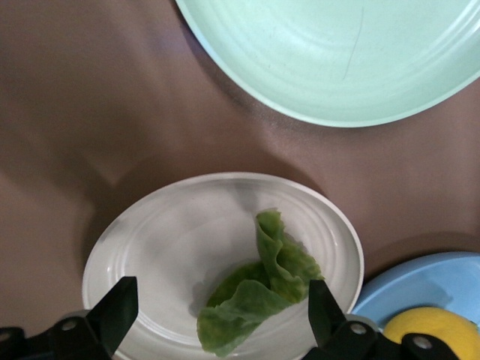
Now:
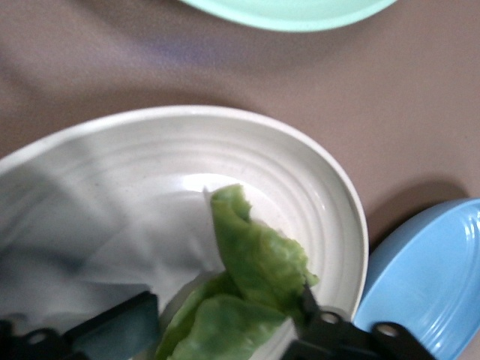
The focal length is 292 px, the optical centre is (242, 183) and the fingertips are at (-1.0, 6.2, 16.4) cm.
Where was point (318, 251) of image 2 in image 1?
[330, 263]
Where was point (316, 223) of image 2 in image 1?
[331, 244]
